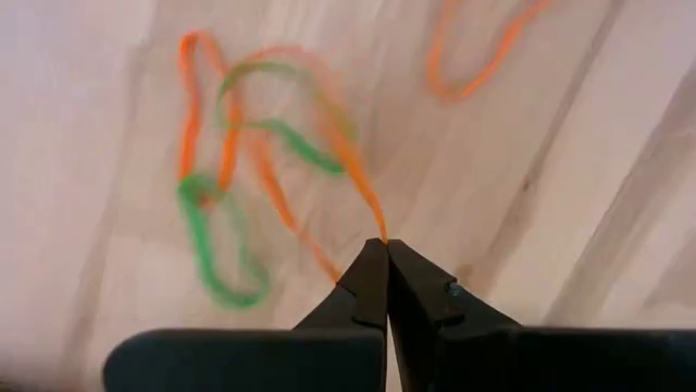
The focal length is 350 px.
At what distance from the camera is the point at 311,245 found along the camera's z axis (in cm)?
18.1

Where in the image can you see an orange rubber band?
(364, 201)

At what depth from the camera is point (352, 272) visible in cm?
8.1

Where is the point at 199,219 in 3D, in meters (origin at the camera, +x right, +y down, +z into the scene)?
(-0.076, 0.010, 0.176)

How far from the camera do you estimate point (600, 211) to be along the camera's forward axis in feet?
0.576

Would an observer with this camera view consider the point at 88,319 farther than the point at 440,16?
Yes

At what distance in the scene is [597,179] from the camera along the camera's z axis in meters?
0.171

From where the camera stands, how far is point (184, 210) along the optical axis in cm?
17.6

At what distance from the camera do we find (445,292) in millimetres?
71

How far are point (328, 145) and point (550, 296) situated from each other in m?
0.143

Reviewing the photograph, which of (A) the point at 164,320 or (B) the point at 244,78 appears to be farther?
(A) the point at 164,320

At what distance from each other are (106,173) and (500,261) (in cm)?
20.4

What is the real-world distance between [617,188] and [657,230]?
1.30 inches

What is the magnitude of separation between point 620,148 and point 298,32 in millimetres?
161

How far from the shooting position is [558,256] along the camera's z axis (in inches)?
7.17

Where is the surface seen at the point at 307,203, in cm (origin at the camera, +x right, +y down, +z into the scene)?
(-2.2, 0.2, 17.5)

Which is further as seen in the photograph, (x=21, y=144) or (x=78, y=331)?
(x=78, y=331)

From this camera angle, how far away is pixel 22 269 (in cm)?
18.6
